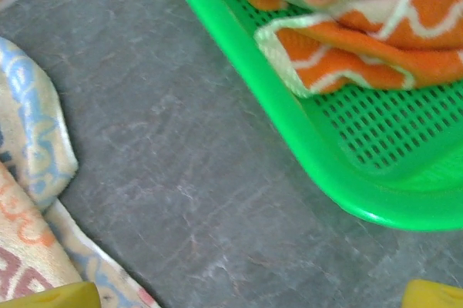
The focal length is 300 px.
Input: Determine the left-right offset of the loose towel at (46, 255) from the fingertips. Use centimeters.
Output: 16.6 to the left
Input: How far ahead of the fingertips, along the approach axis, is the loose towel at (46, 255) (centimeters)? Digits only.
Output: 12.4
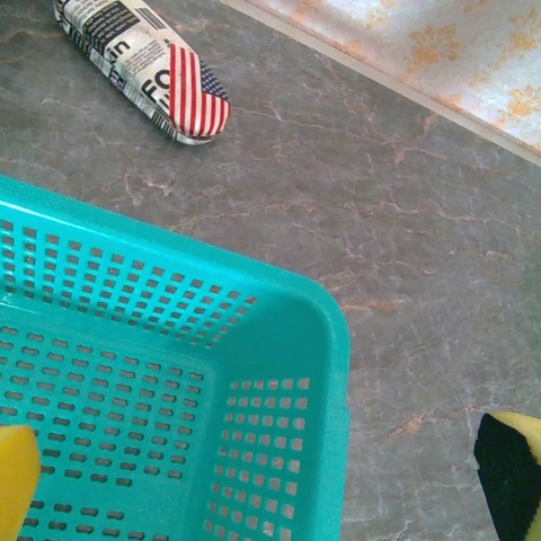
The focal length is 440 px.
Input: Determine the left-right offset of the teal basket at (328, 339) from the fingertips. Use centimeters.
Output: 3.8 to the right
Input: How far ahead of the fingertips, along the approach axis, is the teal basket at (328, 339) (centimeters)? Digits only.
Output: 12.5
